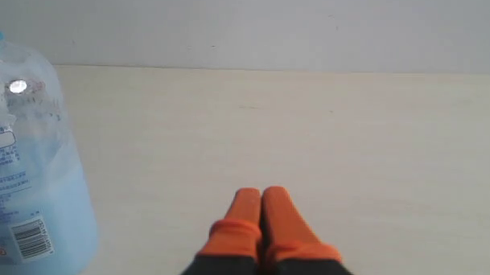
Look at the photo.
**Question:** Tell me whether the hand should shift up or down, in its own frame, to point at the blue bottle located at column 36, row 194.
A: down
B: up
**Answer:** A

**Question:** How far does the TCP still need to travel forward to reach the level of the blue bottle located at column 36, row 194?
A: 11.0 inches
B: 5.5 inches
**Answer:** B

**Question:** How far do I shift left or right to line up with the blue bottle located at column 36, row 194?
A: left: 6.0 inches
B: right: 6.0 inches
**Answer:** A

